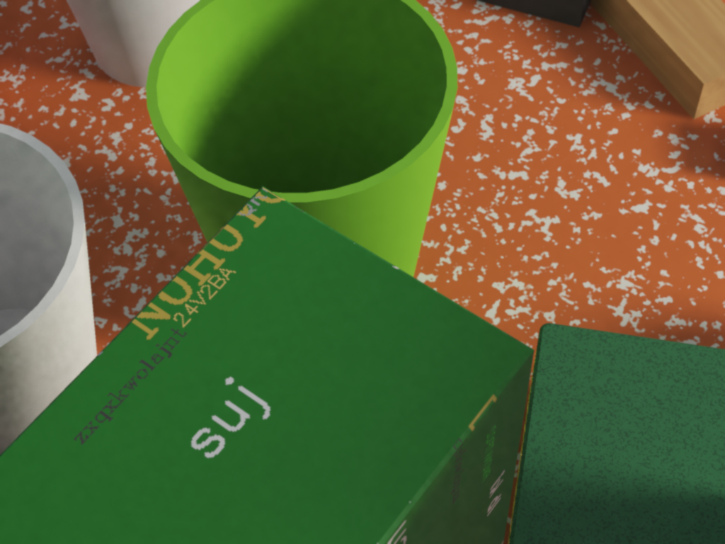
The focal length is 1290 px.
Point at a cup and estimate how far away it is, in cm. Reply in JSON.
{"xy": [309, 112], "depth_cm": 42.2}
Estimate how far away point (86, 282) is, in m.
0.372
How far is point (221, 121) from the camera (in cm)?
40.4
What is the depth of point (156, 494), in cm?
23.1
